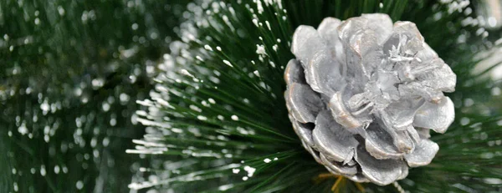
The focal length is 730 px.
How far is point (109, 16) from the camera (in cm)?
22.6
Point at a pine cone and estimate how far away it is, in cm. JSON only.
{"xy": [368, 97], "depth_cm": 17.5}
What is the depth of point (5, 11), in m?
0.203
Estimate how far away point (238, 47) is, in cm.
20.7
